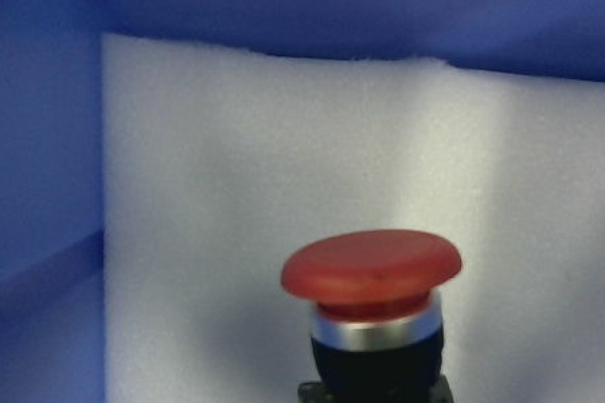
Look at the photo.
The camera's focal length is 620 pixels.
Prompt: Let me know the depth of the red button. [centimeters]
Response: 13.0

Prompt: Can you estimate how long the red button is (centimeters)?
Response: 4.0

